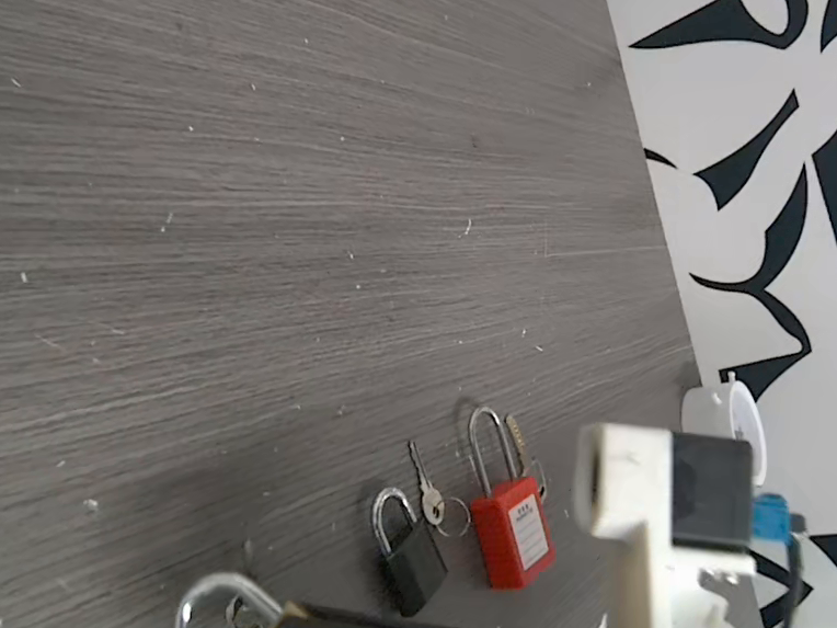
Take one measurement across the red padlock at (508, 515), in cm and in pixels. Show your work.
True size ~ 9.4 cm
Edge pixels: (482, 405), (525, 587)
Size in the image = sqrt((525 - 482)**2 + (587 - 405)**2) = 187 px
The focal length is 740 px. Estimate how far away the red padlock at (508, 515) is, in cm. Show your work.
Depth = focal length * true size / size in the image = 740 * 9.4 / 187 = 37.2 cm
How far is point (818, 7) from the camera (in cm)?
65.9
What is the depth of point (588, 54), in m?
0.64
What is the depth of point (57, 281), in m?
0.24
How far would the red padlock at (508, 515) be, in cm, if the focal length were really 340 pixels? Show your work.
Depth = focal length * true size / size in the image = 340 * 9.4 / 187 = 17.1 cm
